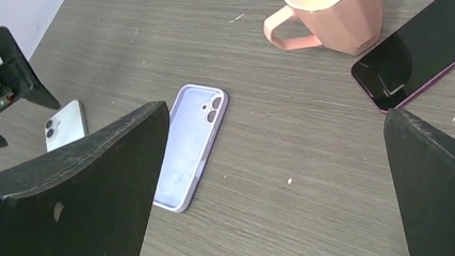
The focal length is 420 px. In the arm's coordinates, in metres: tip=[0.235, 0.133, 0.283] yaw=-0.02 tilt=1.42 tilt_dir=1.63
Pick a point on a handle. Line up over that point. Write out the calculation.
Handle: pixel (286, 13)
Spot straight below the gripper: (415, 230)
Error right in the picture ≈ -0.075 m
Error up in the picture ≈ 0.186 m
Picture right, in the arm's axes = (cos(yaw), sin(yaw)) = (cos(-0.02), sin(-0.02)) = (1.000, -0.020)
Picture up, in the arm's axes = (-sin(yaw), cos(yaw)) = (0.020, 1.000)
Move = error right * picture right + error up * picture up = -0.075 * (1.000, -0.020) + 0.186 * (0.020, 1.000) = (-0.071, 0.188) m
Goal = tip + move = (0.235, 0.133) + (-0.071, 0.188) = (0.164, 0.321) m
Length of the move = sqrt((-0.071)^2 + 0.188^2) = 0.201 m
Lined up before moving (within 0.02 m)? 0.201 >= 0.02, so no
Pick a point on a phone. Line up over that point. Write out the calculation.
Phone: pixel (454, 25)
Spot straight below the gripper: (415, 230)
Error right in the picture ≈ 0.069 m
Error up in the picture ≈ 0.187 m
Picture right, in the arm's axes = (cos(yaw), sin(yaw)) = (cos(-0.02), sin(-0.02)) = (1.000, -0.020)
Picture up, in the arm's axes = (-sin(yaw), cos(yaw)) = (0.020, 1.000)
Move = error right * picture right + error up * picture up = 0.069 * (1.000, -0.020) + 0.187 * (0.020, 1.000) = (0.073, 0.186) m
Goal = tip + move = (0.235, 0.133) + (0.073, 0.186) = (0.308, 0.319) m
Length of the move = sqrt(0.073^2 + 0.186^2) = 0.200 m
Lined up before moving (within 0.02 m)? 0.200 >= 0.02, so no
